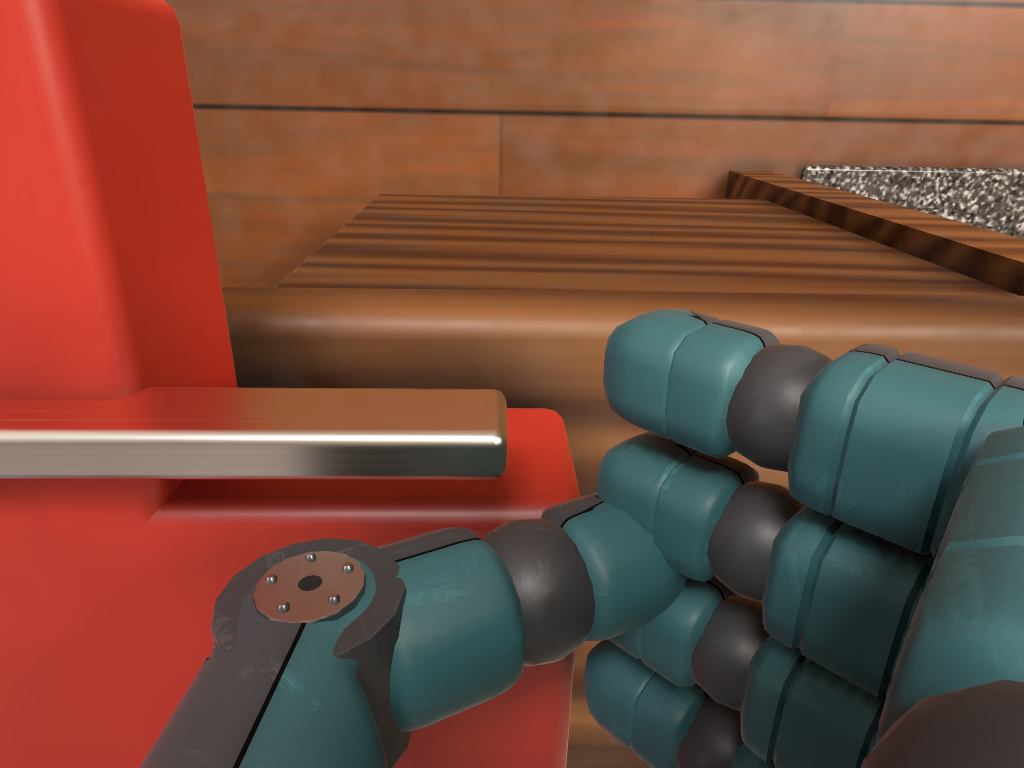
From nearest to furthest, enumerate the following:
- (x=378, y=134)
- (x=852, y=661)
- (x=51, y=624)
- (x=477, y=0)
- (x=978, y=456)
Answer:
(x=978, y=456)
(x=852, y=661)
(x=51, y=624)
(x=477, y=0)
(x=378, y=134)

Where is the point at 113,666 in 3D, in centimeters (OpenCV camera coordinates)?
(-10.3, 7.3, 17.1)

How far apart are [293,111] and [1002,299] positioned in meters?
0.853

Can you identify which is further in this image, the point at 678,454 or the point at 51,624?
the point at 51,624

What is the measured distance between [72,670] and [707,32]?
94.2 cm

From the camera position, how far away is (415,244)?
52.7 cm

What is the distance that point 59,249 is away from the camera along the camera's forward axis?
5.08 inches

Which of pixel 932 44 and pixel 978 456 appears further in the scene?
pixel 932 44

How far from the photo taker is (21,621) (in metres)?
0.165

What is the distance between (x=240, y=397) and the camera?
144 millimetres

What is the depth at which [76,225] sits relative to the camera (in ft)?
0.420

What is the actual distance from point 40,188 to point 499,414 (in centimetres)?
9.7

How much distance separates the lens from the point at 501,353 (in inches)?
9.31

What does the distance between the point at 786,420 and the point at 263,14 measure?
3.079 feet

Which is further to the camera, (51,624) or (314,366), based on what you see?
(314,366)

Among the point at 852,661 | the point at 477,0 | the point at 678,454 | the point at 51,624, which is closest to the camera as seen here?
the point at 852,661

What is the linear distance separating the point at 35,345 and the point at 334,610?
3.46 inches

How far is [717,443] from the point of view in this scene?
11.9cm

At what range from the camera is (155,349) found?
0.496ft

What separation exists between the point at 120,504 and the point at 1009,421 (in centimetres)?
17.0

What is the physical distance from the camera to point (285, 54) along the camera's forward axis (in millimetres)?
855

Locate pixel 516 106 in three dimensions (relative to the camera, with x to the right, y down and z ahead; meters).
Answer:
(0.006, -0.371, 0.887)

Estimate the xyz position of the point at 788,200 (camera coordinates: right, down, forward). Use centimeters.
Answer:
(30.9, -20.5, 74.3)
